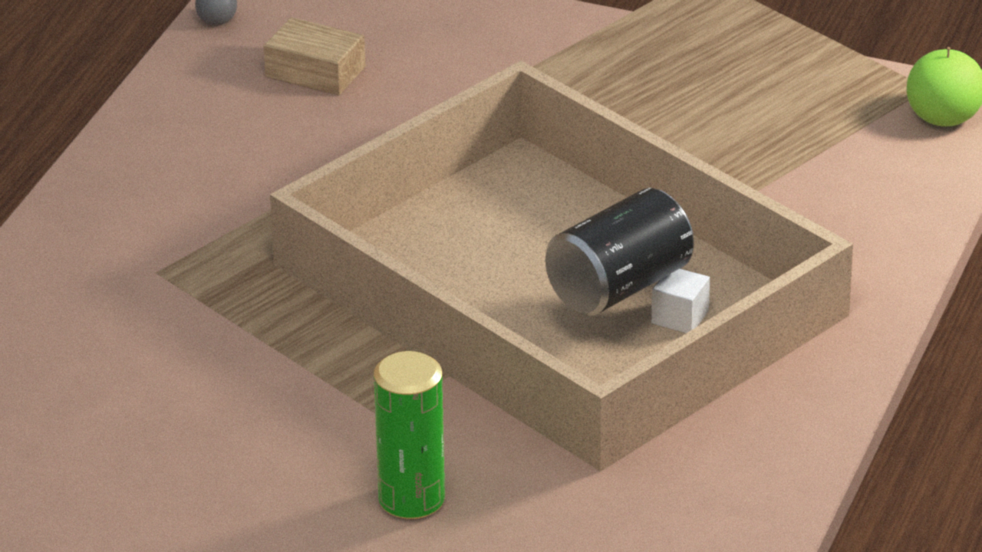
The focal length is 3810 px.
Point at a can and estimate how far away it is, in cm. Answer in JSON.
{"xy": [410, 435], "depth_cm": 297.7}
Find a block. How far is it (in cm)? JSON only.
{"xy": [314, 56], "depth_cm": 351.5}
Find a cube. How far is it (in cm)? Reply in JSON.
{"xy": [680, 300], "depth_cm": 320.4}
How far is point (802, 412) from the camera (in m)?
3.14
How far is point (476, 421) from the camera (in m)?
3.13
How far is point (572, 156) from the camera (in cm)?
341.8
